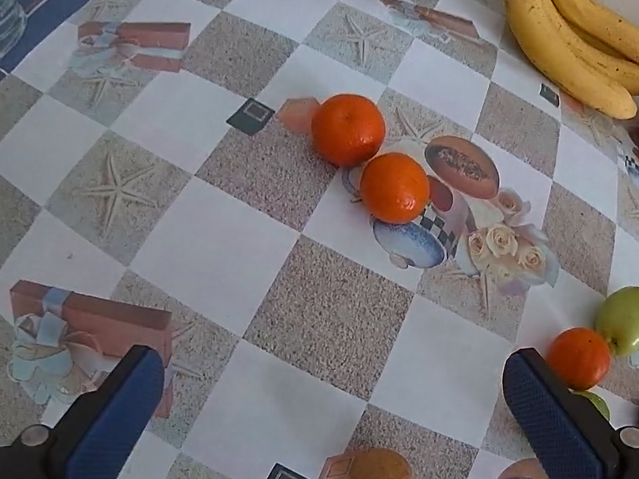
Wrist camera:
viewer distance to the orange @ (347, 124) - 7.9 in
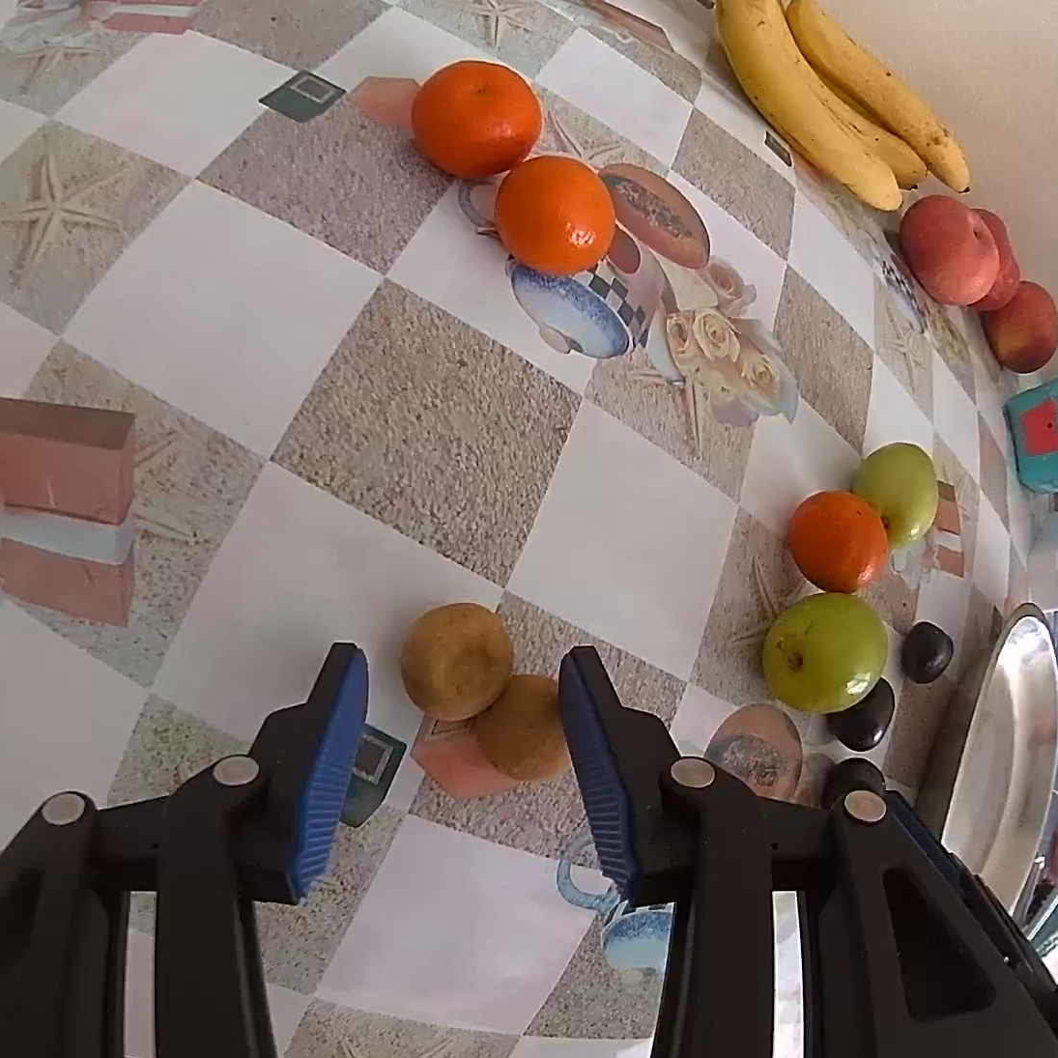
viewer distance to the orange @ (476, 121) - 5.6 in
